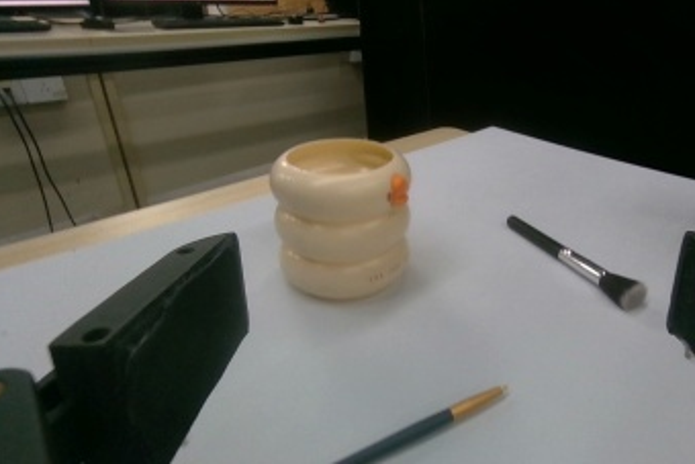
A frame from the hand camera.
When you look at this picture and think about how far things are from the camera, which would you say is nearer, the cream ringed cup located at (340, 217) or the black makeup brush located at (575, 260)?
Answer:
The cream ringed cup
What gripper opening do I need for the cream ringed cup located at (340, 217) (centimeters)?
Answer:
Roughly 9.5 cm
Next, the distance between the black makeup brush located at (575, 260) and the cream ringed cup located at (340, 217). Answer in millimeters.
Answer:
Roughly 202 mm
